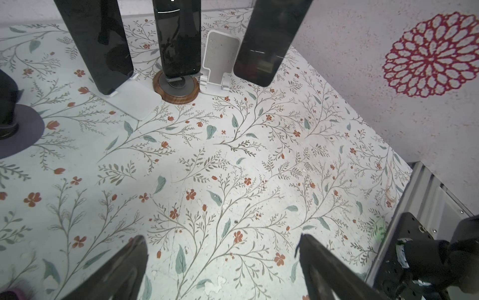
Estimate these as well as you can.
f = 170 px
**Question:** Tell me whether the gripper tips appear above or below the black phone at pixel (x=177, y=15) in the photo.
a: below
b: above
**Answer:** a

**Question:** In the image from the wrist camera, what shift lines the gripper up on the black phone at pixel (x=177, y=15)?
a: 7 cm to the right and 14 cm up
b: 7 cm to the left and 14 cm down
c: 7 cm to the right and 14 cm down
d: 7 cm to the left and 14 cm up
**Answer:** d

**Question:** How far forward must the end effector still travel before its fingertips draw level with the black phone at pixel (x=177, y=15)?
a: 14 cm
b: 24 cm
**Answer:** b

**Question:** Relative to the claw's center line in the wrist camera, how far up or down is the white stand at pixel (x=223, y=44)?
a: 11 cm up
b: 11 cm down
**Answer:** a

